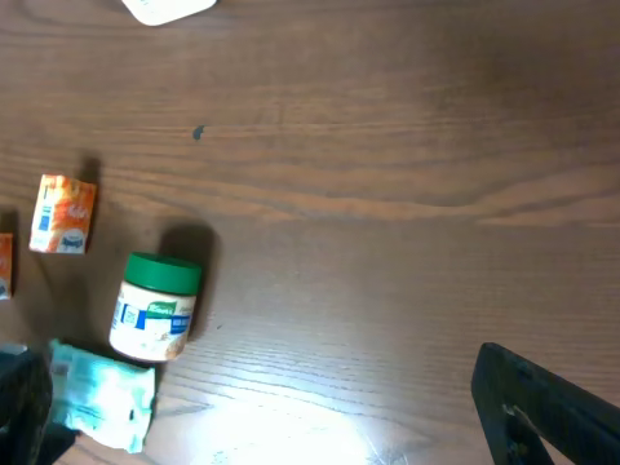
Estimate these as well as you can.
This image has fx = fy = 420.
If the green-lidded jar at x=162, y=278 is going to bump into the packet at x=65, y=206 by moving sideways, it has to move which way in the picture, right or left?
left

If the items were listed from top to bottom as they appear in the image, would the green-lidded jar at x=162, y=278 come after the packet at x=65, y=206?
yes

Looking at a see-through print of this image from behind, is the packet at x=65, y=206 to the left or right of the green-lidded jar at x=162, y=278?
right

